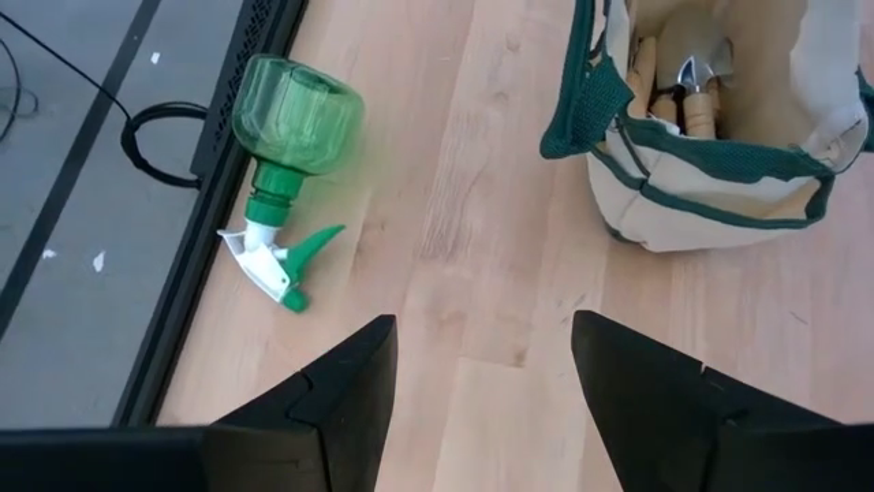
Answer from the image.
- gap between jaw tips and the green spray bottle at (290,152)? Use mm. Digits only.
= 245
